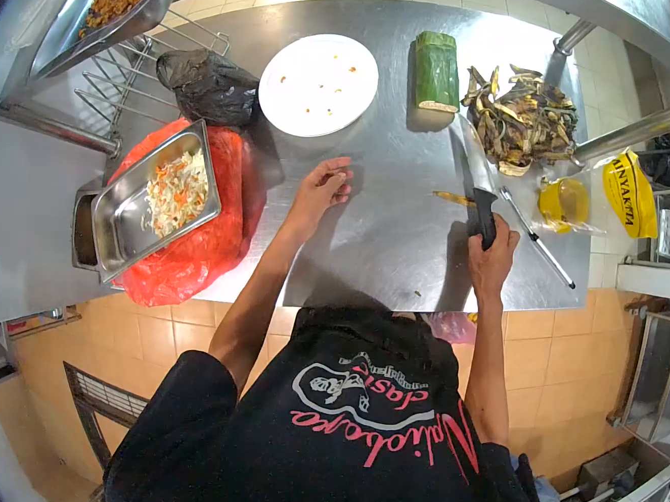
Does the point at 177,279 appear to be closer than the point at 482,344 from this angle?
No

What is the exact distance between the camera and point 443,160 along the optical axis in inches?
21.15

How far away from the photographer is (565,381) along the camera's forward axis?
123.8 cm

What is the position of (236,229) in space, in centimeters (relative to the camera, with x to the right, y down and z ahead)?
(-18.1, -3.9, 54.3)

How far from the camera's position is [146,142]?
0.528 meters

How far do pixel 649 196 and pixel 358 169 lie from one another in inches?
19.34

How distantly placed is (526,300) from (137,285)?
769 millimetres

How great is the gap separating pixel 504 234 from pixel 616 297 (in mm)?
1536

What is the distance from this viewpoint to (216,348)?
0.387 m

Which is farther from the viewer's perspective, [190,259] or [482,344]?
[190,259]

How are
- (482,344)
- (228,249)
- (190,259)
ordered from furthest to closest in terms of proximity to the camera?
(228,249)
(190,259)
(482,344)

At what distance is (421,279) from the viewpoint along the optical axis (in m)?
0.547

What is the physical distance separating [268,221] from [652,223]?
0.645 meters

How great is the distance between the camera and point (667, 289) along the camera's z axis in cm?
75.2

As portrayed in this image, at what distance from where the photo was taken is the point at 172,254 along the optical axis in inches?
19.31

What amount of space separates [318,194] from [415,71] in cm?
32.4

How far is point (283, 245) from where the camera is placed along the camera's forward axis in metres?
0.445

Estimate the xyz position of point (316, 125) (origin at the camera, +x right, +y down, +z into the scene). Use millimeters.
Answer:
(-43, -229, 539)

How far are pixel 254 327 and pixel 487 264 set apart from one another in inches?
14.45

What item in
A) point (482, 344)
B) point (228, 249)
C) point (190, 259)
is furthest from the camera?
point (228, 249)

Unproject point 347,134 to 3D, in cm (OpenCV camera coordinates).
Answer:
(1.7, -22.1, 56.5)

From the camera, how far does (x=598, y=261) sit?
1.264 m
